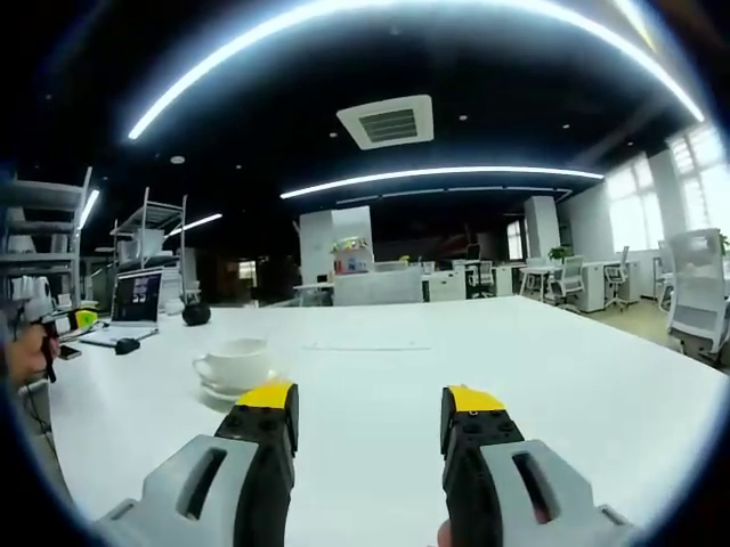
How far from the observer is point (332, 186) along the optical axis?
4.12 meters

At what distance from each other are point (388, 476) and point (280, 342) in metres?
0.49

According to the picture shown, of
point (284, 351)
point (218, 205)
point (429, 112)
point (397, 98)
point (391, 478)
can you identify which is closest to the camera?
point (391, 478)

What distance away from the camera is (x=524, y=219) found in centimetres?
490.5

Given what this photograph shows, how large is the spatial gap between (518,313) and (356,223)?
391.1cm

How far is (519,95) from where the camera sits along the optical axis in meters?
1.60

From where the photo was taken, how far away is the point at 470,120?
223.4 cm

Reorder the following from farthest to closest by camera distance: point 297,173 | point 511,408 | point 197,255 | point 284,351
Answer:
point 197,255
point 297,173
point 284,351
point 511,408

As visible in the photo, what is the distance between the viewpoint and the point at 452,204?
499.0cm

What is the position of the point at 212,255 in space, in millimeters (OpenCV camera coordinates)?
(-3662, -451, 4770)

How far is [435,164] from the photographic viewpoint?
3519mm

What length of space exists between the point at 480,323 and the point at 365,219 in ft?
12.86

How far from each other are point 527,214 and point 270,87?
5949mm

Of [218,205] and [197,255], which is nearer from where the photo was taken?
[218,205]

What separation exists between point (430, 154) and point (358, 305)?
9.770 feet

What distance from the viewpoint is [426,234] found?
5.09m

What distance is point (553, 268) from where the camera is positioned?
2849 mm

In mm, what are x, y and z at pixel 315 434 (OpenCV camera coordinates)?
(-58, 171, 212)

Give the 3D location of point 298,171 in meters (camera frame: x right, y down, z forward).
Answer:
(-1.131, -1.651, 3.468)

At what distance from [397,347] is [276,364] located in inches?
10.01

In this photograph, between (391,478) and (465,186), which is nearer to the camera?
(391,478)

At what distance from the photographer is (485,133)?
8.159 feet

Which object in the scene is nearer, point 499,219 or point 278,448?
point 278,448
